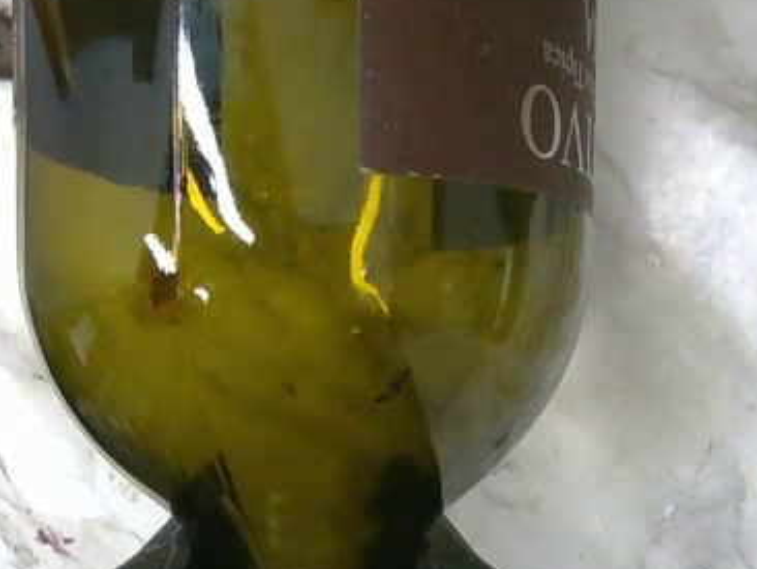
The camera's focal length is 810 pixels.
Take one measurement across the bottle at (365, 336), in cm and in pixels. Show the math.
True size ≈ 7.4 cm
Opposite edges: (36, 336), (576, 336)
Size in the image = 576 - 36 = 540 px
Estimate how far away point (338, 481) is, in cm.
10.1
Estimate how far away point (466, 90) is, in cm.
9.2
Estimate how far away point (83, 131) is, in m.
0.094
